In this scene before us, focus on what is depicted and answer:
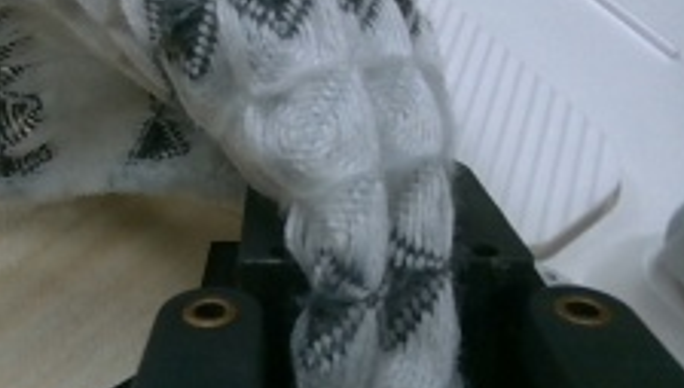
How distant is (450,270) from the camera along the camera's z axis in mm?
78

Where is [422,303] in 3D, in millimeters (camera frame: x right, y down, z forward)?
(9, 12, 75)

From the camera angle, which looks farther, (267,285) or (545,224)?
(545,224)

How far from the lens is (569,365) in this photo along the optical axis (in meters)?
0.066

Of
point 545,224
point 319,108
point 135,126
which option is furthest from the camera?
point 545,224

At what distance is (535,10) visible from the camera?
0.525 ft

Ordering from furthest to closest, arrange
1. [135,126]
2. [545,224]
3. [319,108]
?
[545,224] → [135,126] → [319,108]

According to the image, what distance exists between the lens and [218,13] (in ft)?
0.229

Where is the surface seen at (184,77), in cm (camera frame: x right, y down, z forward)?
(-1.8, -1.3, 7.2)

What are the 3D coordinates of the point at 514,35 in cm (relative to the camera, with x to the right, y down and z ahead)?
(4.0, -3.7, 15.4)

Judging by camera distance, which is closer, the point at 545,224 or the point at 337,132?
the point at 337,132

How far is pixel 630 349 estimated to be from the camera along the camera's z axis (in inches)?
2.67

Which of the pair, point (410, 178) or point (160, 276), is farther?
point (160, 276)

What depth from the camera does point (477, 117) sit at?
5.25 inches

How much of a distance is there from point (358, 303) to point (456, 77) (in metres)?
0.078

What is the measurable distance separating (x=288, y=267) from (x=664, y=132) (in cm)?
10.2

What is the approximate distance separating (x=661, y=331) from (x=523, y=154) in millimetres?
39

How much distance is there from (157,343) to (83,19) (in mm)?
41

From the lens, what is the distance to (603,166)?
0.429ft

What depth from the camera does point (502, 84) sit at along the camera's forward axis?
13.9cm

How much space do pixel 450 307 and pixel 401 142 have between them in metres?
0.020

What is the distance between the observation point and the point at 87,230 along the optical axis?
0.443ft
